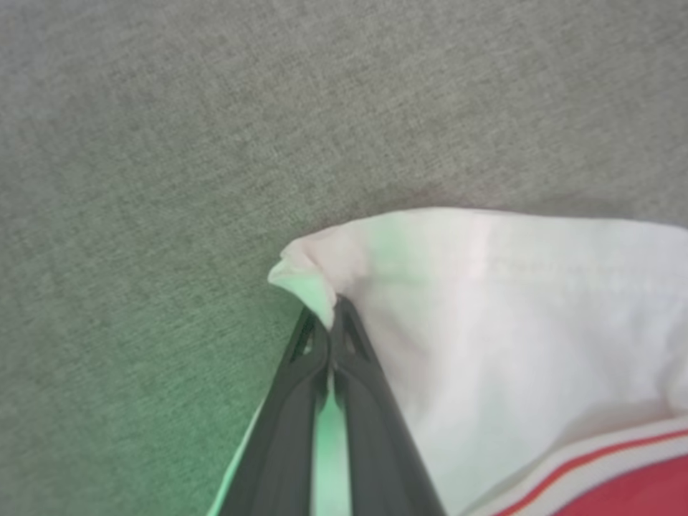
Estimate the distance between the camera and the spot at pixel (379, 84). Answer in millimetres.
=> 105
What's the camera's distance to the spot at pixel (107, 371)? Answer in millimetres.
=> 109
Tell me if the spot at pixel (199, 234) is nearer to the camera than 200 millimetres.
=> yes
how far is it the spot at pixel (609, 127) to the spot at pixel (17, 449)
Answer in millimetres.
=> 220
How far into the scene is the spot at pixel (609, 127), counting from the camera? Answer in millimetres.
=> 114
